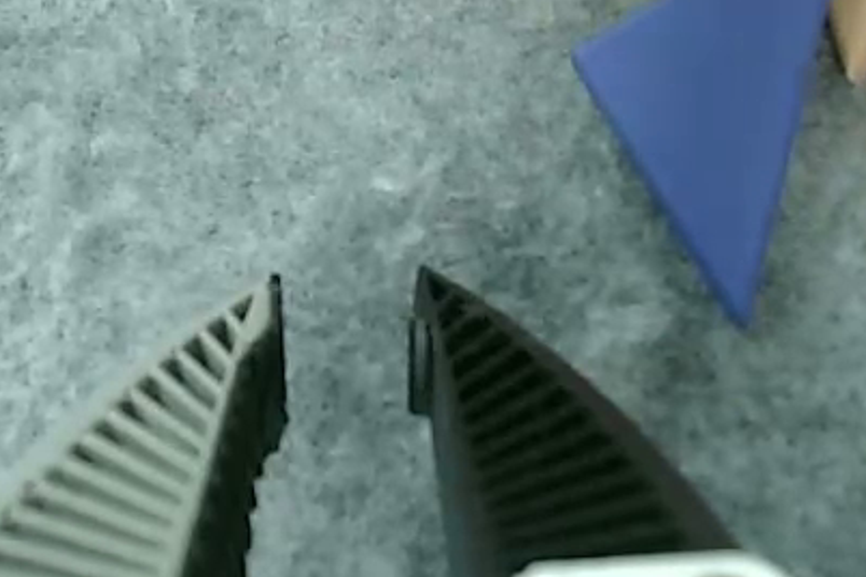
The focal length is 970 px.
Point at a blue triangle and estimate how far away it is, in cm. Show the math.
Location: (696, 82)
Endpoints: (578, 51), (802, 107)
Size in the image = sqrt((802 - 578)^2 + (107 - 51)^2) = 231 px
Real size ≈ 3.3 cm
Distance = focal length * real size / size in the image = 970 * 3.3 / 231 = 13.9 cm
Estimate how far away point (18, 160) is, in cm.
15.9
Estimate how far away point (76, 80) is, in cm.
16.1
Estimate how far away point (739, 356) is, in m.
0.147
